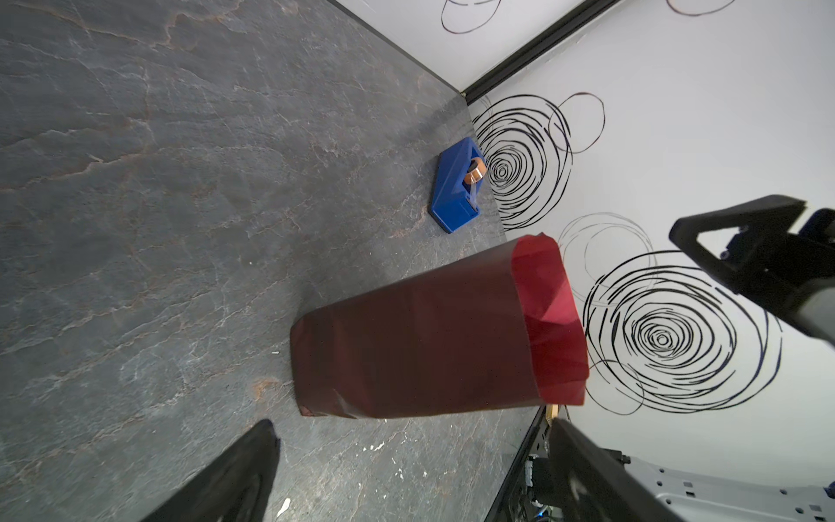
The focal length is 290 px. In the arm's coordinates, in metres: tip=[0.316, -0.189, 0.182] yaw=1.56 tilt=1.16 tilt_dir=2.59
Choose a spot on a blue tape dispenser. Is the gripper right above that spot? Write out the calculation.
Blue tape dispenser: at (455, 185)
Going straight down, the gripper lands at: (217, 419)
Error right in the image ≈ 0.247 m
Error up in the image ≈ 0.309 m
Image right, in the arm's axes = (cos(yaw), sin(yaw)) = (cos(1.56), sin(1.56)) = (0.011, 1.000)
Image up, in the arm's axes = (-sin(yaw), cos(yaw)) = (-1.000, 0.011)
Move = error right × image right + error up × image up = 0.247 × (0.011, 1.000) + 0.309 × (-1.000, 0.011) = (-0.306, 0.250) m
Goal = tip + move = (0.316, -0.189) + (-0.306, 0.250) = (0.010, 0.061) m
Length of the move = √((-0.306)² + 0.250²) = 0.395 m
Lined up (within 0.02 m)? 0.395 ≥ 0.02, so no
